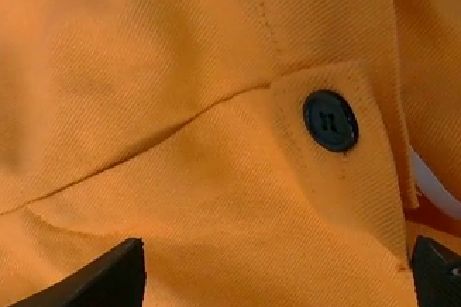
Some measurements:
Relative to the gripper, the trousers at (89, 49) is on the left.
Measured along the approach axis, the fingertips are short of the trousers at (89, 49) by 97 mm.
